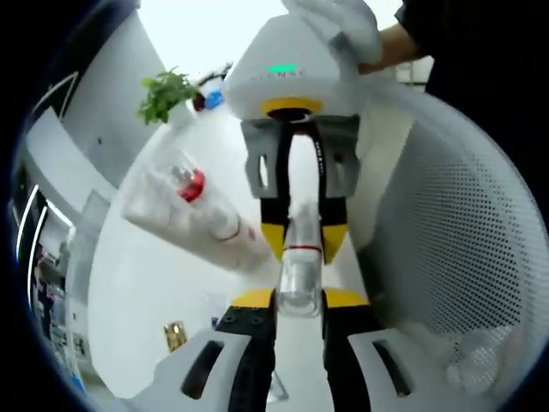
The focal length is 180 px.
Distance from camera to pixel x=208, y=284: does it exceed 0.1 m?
yep
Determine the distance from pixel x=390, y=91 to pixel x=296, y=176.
0.206 m
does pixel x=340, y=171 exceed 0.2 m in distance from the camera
nope
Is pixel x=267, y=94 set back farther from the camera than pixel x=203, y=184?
nope
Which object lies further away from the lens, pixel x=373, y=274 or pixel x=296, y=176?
pixel x=296, y=176
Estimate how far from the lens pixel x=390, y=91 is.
0.155 m
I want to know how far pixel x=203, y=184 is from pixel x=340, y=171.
0.140 m
